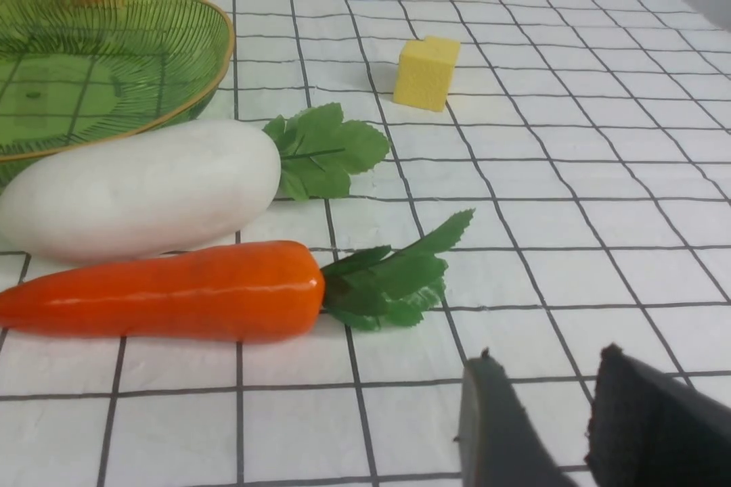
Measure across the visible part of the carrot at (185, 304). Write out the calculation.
Real size ≈ 18.5 cm
Endpoints: (14, 329), (446, 267)
Size in pixels = sqrt((446 - 14)^2 + (329 - 267)^2) = 436 px
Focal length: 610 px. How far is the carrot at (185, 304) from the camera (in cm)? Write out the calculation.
Depth = focal length * real size / size in pixels = 610 * 18.5 / 436 = 25.9 cm
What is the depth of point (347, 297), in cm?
25.9
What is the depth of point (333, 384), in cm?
25.8
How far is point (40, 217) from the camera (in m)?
0.27
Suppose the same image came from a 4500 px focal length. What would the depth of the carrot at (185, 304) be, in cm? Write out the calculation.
Depth = focal length * real size / size in pixels = 4500 * 18.5 / 436 = 190.9 cm
